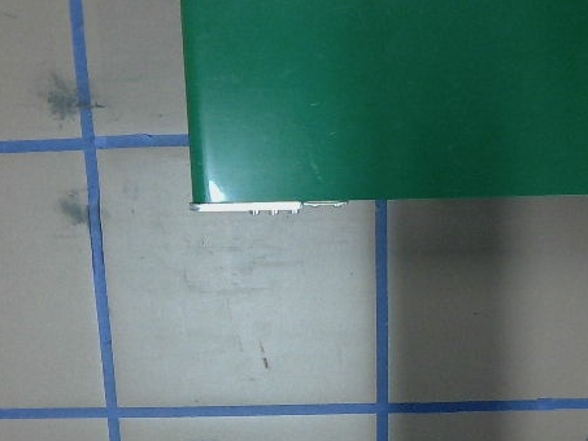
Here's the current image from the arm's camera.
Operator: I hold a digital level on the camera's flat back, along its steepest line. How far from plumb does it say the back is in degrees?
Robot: 80 deg
